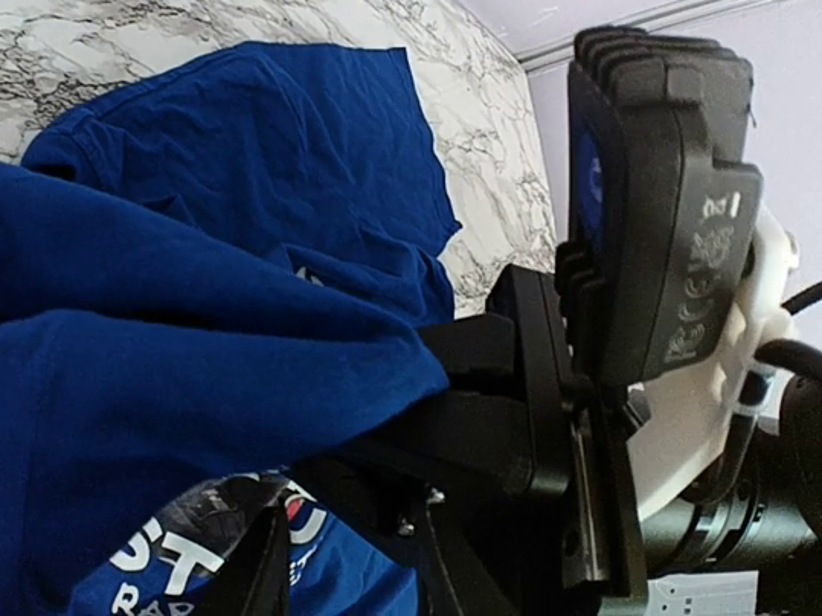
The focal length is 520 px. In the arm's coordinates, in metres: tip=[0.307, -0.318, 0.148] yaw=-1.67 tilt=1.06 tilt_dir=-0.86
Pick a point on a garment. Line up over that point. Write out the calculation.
Garment: pixel (147, 349)
Where the gripper would land: (85, 451)
Error right in the image ≈ -0.037 m, ignoring height (the point only appears right of the landing spot because of the viewpoint)
Error up in the image ≈ 0.035 m
Image right, in the arm's axes = (cos(yaw), sin(yaw)) = (cos(-1.67), sin(-1.67)) = (-0.099, -0.995)
Image up, in the arm's axes = (-sin(yaw), cos(yaw)) = (0.995, -0.099)
Move = error right × image right + error up × image up = -0.037 × (-0.099, -0.995) + 0.035 × (0.995, -0.099) = (0.038, 0.033) m
Goal = tip + move = (0.307, -0.318) + (0.038, 0.033) = (0.345, -0.285) m
Length of the move = √(0.038² + 0.033²) = 0.050 m
Lined up before moving (within 0.02 m)? 0.050 ≥ 0.02, so no
